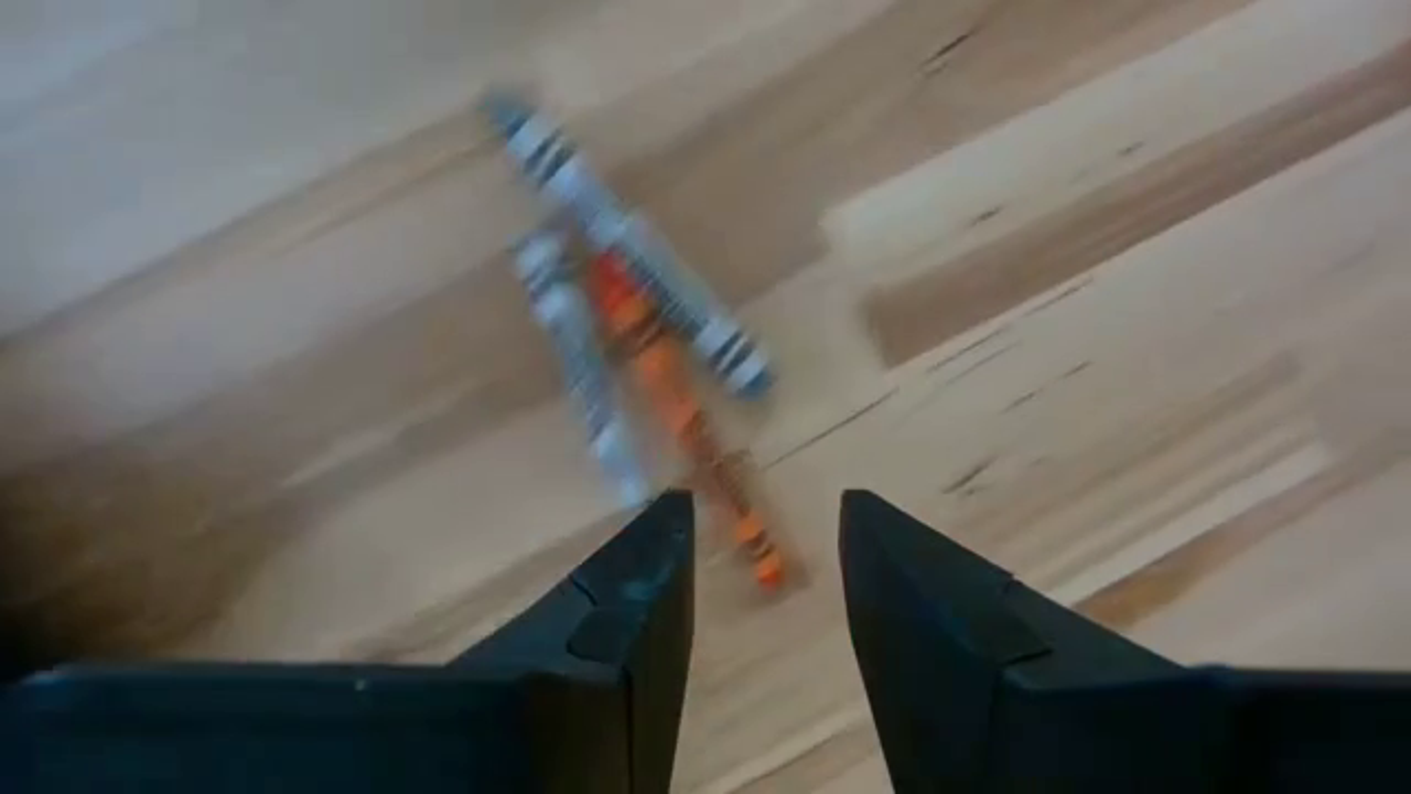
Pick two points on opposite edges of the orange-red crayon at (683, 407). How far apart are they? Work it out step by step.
Physical size ≈ 9.2 cm
Endpoints: (593, 261), (782, 567)
Size in pixels = √((782 − 593)² + (567 − 261)²) = 360 px
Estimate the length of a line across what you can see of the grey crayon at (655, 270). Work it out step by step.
Physical size ≈ 9.3 cm
Endpoints: (488, 97), (767, 386)
Size in pixels = √((767 − 488)² + (386 − 97)²) = 402 px
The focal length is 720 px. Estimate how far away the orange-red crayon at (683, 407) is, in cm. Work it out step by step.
Depth = focal length × physical size ÷ size in pixels = 720 × 9.2 ÷ 360 = 18.4 cm
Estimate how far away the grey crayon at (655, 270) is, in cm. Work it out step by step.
Depth = focal length × physical size ÷ size in pixels = 720 × 9.3 ÷ 402 = 16.7 cm
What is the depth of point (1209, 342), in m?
0.197
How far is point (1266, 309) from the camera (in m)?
0.198
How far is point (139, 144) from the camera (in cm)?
15.2
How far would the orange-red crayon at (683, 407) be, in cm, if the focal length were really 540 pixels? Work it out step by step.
Depth = focal length × physical size ÷ size in pixels = 540 × 9.2 ÷ 360 = 13.8 cm
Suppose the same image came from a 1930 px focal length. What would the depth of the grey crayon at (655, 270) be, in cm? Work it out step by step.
Depth = focal length × physical size ÷ size in pixels = 1930 × 9.3 ÷ 402 = 44.6 cm
